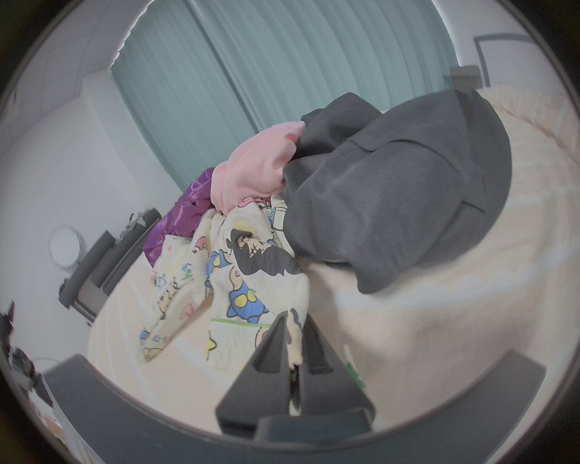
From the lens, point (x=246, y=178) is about 13 centimeters away.
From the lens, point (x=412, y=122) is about 6 centimeters away.
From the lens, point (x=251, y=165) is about 13 centimeters away.
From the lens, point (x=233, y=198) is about 15 centimeters away.
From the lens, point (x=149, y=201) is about 158 centimeters away.
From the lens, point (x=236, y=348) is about 9 centimeters away.
